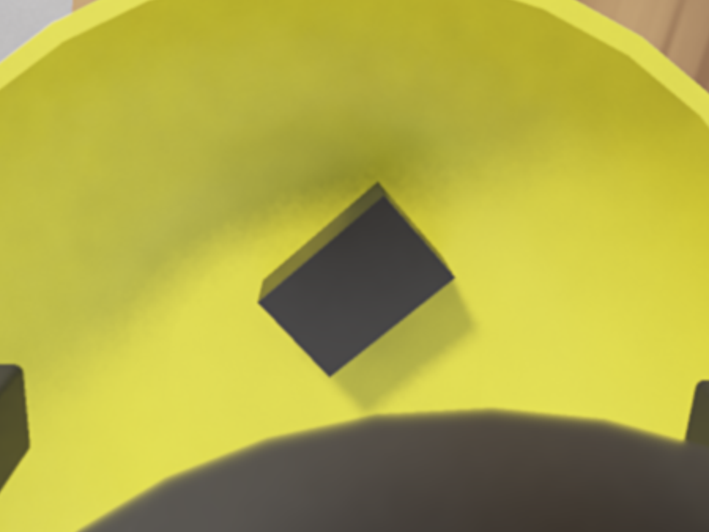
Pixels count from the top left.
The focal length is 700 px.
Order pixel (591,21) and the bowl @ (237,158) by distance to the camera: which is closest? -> Pixel (591,21).
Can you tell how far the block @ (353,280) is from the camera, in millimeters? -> 141 millimeters.
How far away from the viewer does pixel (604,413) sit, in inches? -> 6.3 inches.
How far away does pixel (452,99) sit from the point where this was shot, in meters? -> 0.133 meters.
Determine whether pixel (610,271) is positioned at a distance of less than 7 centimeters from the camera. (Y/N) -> N.
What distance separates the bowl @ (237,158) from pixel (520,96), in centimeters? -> 5.6 centimeters.
